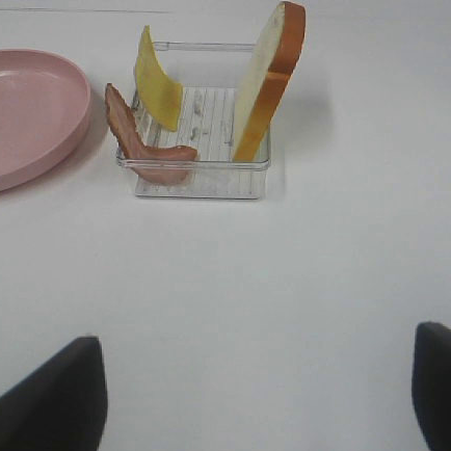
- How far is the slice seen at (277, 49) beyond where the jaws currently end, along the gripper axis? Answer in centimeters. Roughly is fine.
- Roughly 34 cm
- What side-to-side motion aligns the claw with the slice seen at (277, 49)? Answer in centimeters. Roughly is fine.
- 3 cm right
